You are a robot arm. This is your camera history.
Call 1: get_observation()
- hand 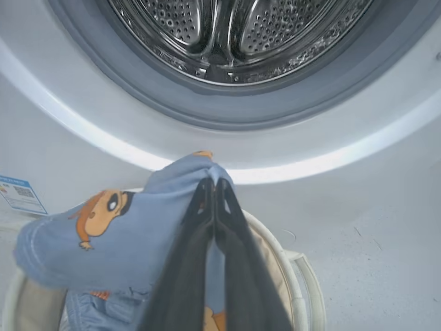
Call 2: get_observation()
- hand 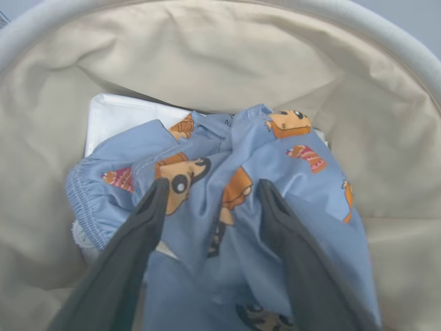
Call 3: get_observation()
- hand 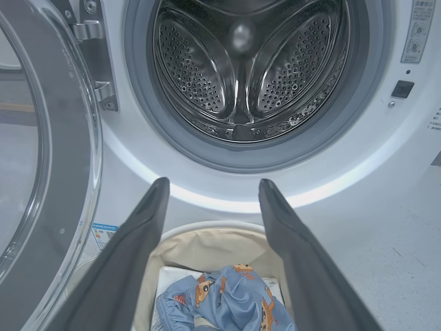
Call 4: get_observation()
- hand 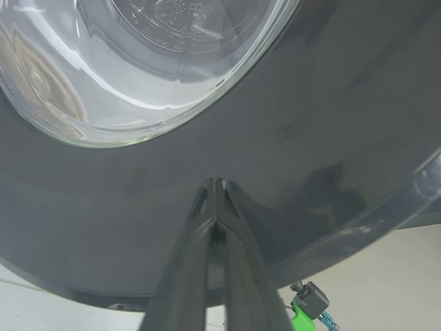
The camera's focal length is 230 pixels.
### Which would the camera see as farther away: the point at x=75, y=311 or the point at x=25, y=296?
The point at x=75, y=311.

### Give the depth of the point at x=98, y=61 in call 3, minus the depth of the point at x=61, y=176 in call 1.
-0.068 metres.

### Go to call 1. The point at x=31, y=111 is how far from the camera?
0.245 metres.

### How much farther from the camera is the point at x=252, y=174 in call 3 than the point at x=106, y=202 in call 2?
0.242 metres.

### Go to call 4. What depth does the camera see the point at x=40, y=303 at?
0.482 metres.

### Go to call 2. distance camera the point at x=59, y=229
0.181 metres.

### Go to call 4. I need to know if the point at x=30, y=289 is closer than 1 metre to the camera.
Yes.

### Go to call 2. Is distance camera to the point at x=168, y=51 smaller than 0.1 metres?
No.

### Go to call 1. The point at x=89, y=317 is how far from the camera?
0.229 metres.

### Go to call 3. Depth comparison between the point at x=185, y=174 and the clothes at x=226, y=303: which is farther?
The point at x=185, y=174.

